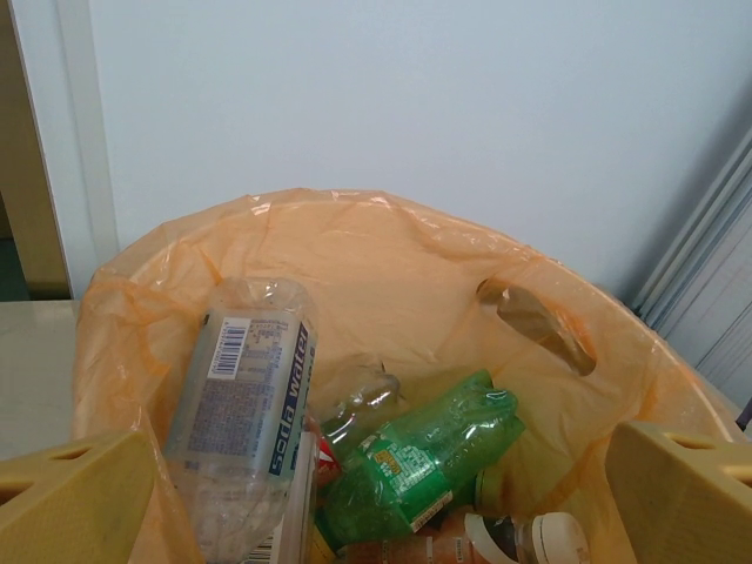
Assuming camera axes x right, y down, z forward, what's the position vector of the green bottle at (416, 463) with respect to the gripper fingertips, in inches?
[1.0, 2.9, 6.9]
